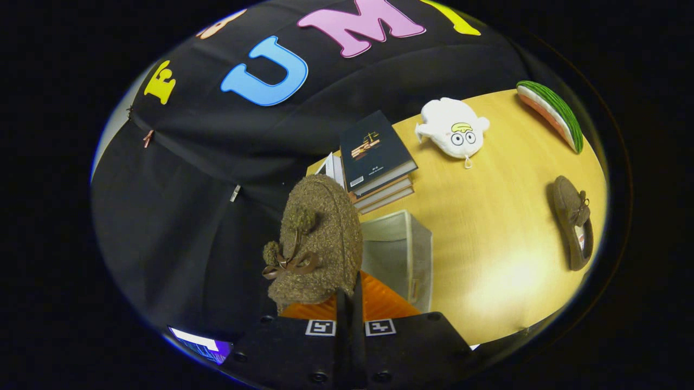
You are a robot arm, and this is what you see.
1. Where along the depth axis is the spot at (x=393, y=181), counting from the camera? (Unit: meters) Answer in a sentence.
The z-distance from the camera to the spot at (x=393, y=181) is 0.392 m.
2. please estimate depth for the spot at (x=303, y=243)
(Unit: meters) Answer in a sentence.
From the lens, the spot at (x=303, y=243) is about 0.132 m away.
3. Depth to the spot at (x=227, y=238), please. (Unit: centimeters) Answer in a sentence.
The depth of the spot at (x=227, y=238) is 75.0 cm.
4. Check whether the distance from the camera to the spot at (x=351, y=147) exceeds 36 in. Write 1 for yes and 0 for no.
0
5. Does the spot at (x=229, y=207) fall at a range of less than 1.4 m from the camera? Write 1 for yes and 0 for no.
1
